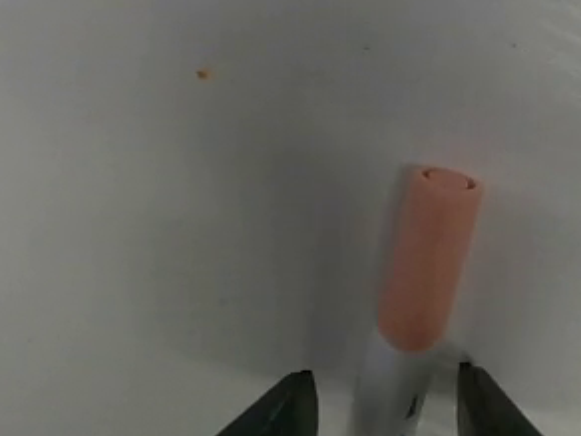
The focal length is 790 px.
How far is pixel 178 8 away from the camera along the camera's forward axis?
0.456ft

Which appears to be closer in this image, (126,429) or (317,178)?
(317,178)

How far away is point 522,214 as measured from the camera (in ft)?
0.445

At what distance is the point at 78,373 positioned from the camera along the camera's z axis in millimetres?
170

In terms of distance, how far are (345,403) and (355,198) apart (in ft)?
0.143

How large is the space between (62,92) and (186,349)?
0.176 feet

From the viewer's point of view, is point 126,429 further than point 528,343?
Yes

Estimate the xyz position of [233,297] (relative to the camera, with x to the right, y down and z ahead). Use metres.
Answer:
(-0.011, 0.016, 0.155)

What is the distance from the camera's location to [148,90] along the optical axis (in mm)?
145

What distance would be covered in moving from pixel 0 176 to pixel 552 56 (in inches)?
4.06

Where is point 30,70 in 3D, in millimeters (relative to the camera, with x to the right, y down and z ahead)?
(-45, -26, 149)

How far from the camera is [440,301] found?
0.139m

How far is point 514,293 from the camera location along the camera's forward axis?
14.1 centimetres

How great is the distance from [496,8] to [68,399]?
0.118 metres

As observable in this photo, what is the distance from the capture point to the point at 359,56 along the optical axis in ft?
0.439

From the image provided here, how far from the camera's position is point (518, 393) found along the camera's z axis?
0.147 meters

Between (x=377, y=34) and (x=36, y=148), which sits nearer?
(x=377, y=34)

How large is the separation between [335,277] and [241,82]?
0.128 feet

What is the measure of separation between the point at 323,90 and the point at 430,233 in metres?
0.031

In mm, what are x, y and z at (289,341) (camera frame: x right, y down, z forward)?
(0, 24, 156)

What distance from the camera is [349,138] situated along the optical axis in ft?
0.456
